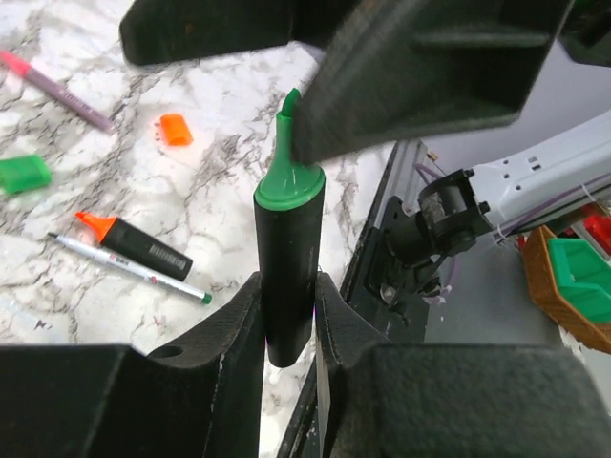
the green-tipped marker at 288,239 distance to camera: 10.7 cm
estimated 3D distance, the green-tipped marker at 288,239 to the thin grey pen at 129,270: 24.3 cm
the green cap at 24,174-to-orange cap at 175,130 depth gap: 11.1 cm
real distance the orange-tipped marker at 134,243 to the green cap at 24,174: 9.4 cm
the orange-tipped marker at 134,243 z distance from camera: 30.7 cm
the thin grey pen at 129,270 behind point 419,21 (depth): 21.7 cm
